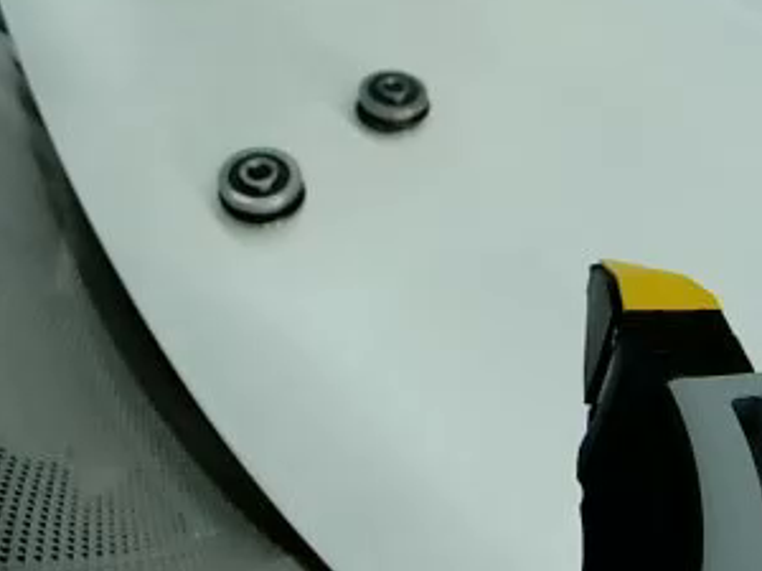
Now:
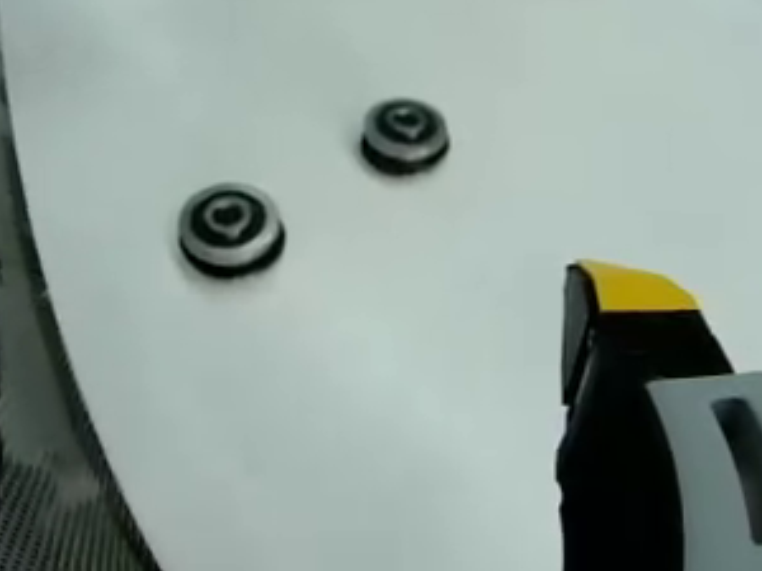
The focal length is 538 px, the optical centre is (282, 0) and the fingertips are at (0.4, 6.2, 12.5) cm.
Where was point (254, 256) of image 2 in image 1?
[282, 205]
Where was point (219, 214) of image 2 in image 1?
[252, 171]
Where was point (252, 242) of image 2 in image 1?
[280, 194]
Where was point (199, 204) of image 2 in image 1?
[234, 163]
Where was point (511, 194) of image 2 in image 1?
[488, 146]
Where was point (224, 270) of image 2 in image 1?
[258, 217]
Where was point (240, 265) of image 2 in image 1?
[271, 213]
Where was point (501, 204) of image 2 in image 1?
[480, 154]
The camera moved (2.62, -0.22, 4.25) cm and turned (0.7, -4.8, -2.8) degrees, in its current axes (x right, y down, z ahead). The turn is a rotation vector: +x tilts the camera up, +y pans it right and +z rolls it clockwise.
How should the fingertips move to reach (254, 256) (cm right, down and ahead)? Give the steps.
Match in image 1: (282, 205)
Lens distortion: significant, but it mostly cancels in the depth
With the camera's turn undone = (282, 205) rotated by (-0.7, 4.8, 2.8) degrees = (317, 214)
Disparity in x = 317 - 254 = 63 px
Pixels from centre = 317 - 282 = 35 px
Depth = (focal length · move right - pixels from centre · move ahead) / disparity = (538 · 2.62 - 35 · 4.25) / 63 = (1409.56 - 148.75) / 63 = 1260.81 / 63 = 20.0 cm
Right of the camera ≈ -1.1 cm
Down from the camera ≈ 10.4 cm
Offset = (right, down, depth) - fingertips = (-1.1, 10.4, 20.0) - (0.4, 6.2, 12.5) = (-1.5, 4.2, 7.5) cm
Would closing now pinch that exact spot? no
